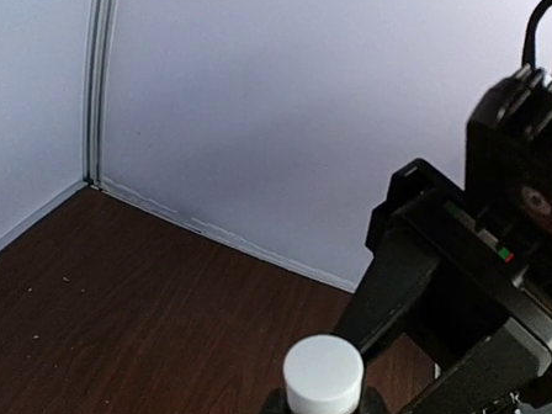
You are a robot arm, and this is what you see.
Estimate the true distance between point (235, 148) and point (22, 221).
(A) 21.3 centimetres
(B) 40.6 centimetres

(B)

Which has more distance from the camera: point (105, 11) or point (164, 207)?
(A) point (164, 207)
(B) point (105, 11)

(A)

Determine whether point (173, 126) is positioned at a distance of less than 50 centimetres from the camera.
(A) Yes
(B) No

(B)

What's the spatial distance between point (173, 126) and point (105, 11)?
(A) 6.2 centimetres
(B) 24.3 centimetres
(C) 3.1 centimetres
(D) 12.2 centimetres

(B)

Camera distance of point (22, 221)?
(A) 254.4 centimetres
(B) 64.9 centimetres
(C) 128.4 centimetres

(B)

